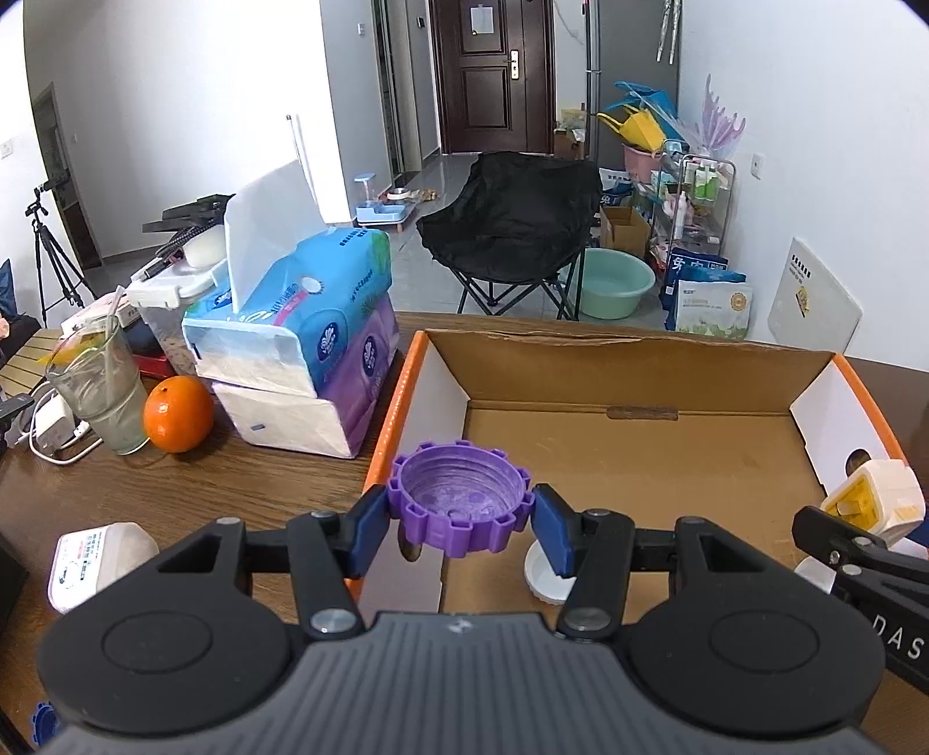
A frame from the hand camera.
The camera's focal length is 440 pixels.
* **farther object (the orange-rimmed cardboard box at column 656, row 428 | the purple toothed lid):** orange-rimmed cardboard box
* **width (the purple toothed lid) (meters):** 0.048
* **distance the purple toothed lid at column 456, row 496 to the orange-rimmed cardboard box at column 656, row 428 (meters):** 0.202
